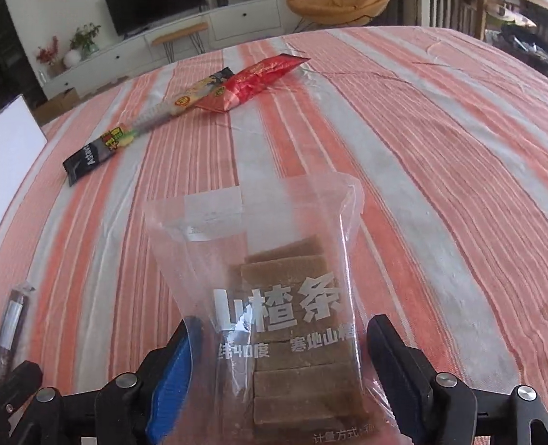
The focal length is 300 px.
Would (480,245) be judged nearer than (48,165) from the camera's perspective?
Yes

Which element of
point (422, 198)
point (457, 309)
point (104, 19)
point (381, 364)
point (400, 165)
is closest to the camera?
point (381, 364)

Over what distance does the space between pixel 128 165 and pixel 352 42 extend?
371 millimetres

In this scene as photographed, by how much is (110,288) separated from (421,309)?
0.17 meters

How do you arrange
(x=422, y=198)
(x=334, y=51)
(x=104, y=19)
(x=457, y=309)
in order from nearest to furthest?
(x=457, y=309), (x=422, y=198), (x=334, y=51), (x=104, y=19)

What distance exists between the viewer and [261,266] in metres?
0.12

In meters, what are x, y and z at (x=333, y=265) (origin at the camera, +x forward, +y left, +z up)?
(0.113, -0.023, -0.017)

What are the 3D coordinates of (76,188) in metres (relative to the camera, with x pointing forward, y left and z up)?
(0.243, 0.193, 0.037)

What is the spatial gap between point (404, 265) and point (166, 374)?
115 mm

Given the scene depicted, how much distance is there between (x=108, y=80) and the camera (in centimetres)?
223.9

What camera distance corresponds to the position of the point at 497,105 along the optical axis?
22.8cm

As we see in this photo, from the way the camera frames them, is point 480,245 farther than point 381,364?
Yes

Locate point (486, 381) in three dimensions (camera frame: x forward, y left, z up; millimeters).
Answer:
(88, -90, -66)

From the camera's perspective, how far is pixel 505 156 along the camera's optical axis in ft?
0.57

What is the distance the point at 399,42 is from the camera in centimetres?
38.2

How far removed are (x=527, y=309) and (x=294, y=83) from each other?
0.29 meters

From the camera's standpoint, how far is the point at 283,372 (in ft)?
0.31

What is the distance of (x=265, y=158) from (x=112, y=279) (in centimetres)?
13.1

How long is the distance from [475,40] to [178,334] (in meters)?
0.67

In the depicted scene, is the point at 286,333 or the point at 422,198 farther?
the point at 422,198

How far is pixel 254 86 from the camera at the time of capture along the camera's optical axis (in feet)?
0.91

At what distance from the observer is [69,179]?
25.0 centimetres

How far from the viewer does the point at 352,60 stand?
0.33 meters
